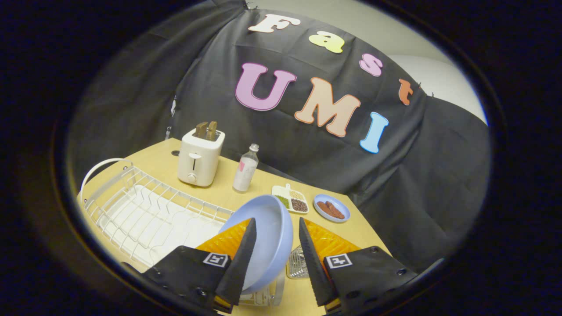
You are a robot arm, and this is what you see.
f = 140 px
<question>distance the spot at [392, 124] and the spot at [370, 250]
In mm, please. Just the number.</question>
<answer>1092</answer>
<question>Using depth, how far is the spot at [184, 253] from the spot at [160, 170]? In mm, please. Just the number.</question>
<answer>525</answer>
<question>Of the spot at [370, 250] and the spot at [160, 170], which is a longer way from the camera?</question>
<answer>spot at [160, 170]</answer>
<question>What's the range from the camera to the spot at [209, 195]? In mm, please. Just the number.</question>
<answer>412</answer>
<question>Find the depth of the spot at [313, 145]. In mm, please. Just the number.</question>
<answer>813</answer>
<question>Hey, which is nearer the camera, the spot at [269, 103] or the spot at [184, 253]?</question>
<answer>spot at [184, 253]</answer>
